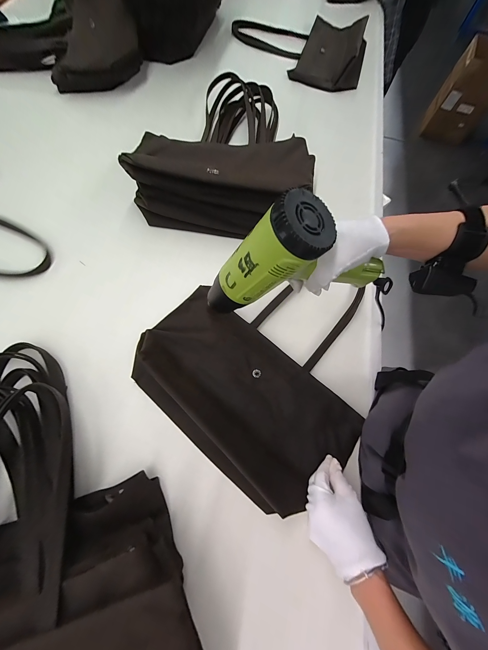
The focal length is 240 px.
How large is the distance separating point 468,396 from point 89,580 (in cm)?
44.7

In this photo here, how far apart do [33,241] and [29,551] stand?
1.862 feet

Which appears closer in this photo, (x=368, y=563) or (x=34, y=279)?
(x=368, y=563)

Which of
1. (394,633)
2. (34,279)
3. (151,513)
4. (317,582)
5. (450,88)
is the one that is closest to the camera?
(394,633)

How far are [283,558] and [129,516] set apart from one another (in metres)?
0.255

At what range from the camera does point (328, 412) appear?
16.61 inches

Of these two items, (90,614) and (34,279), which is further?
(34,279)

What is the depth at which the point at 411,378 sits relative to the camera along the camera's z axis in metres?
0.381

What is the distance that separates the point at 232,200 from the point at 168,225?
16.9 centimetres

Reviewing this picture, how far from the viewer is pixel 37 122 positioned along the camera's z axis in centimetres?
66.6

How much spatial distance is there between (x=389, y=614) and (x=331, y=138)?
3.915ft

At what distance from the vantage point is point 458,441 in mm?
188

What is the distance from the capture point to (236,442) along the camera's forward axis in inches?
15.19

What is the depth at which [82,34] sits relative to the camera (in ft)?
2.218

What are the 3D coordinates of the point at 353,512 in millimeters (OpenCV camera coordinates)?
(147, 252, 318)

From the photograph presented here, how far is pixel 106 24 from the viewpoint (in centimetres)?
64.1

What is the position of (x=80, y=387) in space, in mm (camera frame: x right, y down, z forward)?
(-305, 116, 442)

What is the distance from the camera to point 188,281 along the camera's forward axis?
0.544 meters

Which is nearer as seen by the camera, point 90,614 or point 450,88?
point 90,614

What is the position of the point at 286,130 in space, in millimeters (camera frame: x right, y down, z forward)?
(160, -737, 902)

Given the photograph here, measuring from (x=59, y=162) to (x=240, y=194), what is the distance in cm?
55.6

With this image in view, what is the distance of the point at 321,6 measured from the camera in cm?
93.3

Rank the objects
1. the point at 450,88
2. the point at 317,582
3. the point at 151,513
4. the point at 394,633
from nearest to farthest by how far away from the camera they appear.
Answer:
1. the point at 394,633
2. the point at 151,513
3. the point at 317,582
4. the point at 450,88
